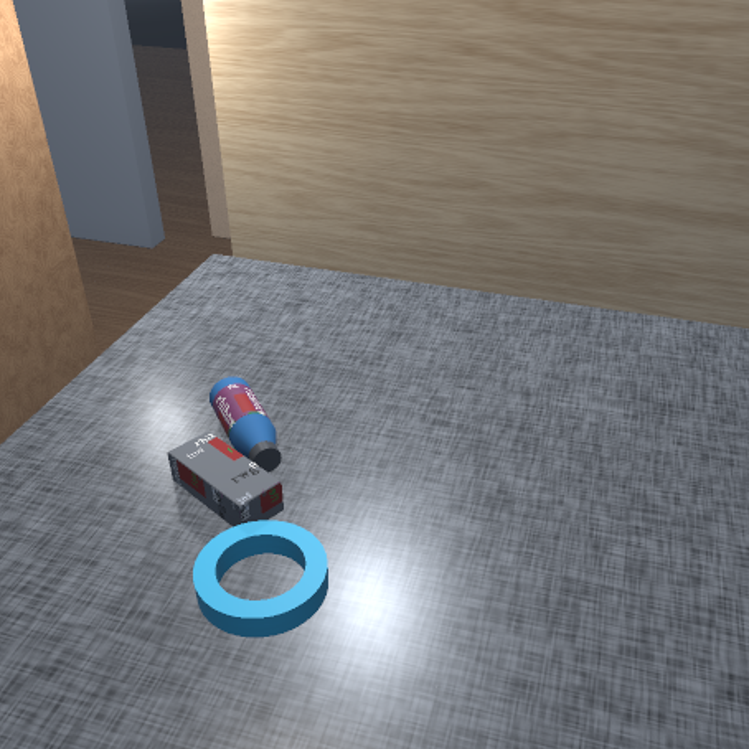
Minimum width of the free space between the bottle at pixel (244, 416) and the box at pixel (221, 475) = 0.6cm
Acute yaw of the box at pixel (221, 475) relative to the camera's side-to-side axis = 44°
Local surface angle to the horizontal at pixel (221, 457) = 0°
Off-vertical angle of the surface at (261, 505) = 1°
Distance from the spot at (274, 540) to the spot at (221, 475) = 8.8cm
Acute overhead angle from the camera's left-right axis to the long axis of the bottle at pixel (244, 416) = 65°
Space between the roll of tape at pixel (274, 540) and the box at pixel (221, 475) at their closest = 0.9cm
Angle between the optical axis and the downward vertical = 57°
